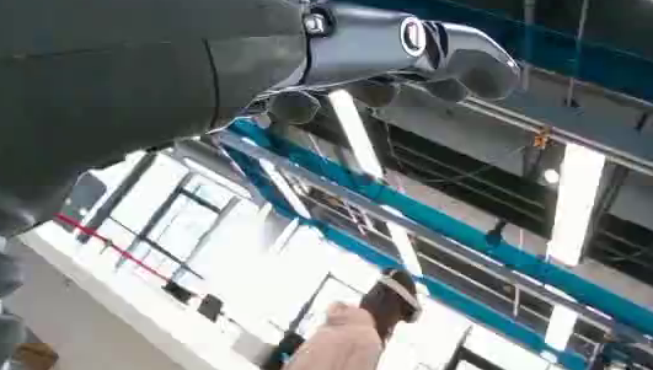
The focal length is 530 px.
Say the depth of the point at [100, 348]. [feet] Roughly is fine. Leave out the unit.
2

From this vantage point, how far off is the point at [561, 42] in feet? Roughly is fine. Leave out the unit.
7

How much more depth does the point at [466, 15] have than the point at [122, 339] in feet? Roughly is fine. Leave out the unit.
6

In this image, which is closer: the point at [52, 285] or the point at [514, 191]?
point at [52, 285]

